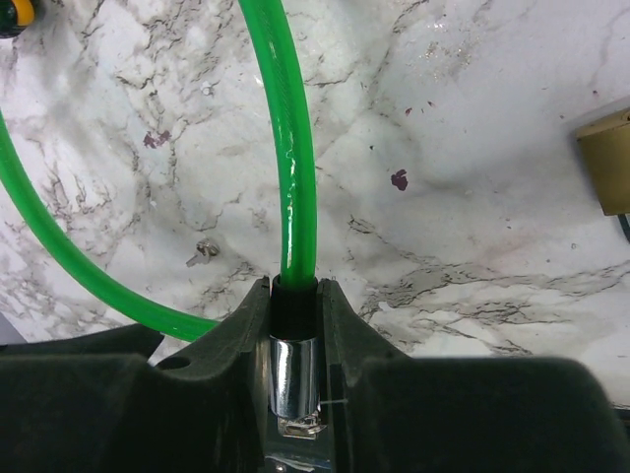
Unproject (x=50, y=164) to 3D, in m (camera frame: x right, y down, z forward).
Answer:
(-0.204, -0.057, 0.291)

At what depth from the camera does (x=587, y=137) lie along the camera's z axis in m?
0.12

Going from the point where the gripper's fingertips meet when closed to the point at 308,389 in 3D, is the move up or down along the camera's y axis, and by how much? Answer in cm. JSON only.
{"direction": "down", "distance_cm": 3.9}

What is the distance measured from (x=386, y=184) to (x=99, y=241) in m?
0.26

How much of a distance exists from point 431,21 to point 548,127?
5.5 centimetres

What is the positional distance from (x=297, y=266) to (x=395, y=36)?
0.09 m

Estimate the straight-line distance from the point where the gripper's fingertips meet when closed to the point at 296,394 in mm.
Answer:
41

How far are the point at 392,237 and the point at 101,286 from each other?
14.4cm

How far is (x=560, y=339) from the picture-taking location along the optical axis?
0.575ft

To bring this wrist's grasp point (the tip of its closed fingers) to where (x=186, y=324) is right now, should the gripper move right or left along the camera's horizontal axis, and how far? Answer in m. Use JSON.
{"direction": "left", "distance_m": 0.052}

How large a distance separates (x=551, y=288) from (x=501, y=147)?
2.63 inches

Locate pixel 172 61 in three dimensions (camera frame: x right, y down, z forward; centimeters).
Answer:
(-7.3, -8.9, 19.1)

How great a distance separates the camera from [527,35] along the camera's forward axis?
124 millimetres

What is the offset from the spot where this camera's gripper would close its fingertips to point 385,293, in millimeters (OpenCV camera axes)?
(42, 9, 59)

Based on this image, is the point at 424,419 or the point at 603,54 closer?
the point at 424,419

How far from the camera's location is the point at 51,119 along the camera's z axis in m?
0.26

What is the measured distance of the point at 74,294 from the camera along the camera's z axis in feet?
1.32

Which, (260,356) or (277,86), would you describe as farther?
(277,86)

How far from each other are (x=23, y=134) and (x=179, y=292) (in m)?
0.17

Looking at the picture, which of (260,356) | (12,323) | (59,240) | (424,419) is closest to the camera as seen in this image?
(424,419)

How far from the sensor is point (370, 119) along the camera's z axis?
0.16 m

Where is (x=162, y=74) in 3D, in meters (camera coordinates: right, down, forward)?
(-0.080, -0.085, 0.198)

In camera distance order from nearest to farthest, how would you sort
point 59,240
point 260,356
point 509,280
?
point 260,356 → point 509,280 → point 59,240

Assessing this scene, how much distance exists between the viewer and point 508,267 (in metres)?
0.17

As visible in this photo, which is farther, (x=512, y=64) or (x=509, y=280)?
(x=509, y=280)

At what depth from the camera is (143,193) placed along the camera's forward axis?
258mm

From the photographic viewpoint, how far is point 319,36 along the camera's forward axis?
0.15m
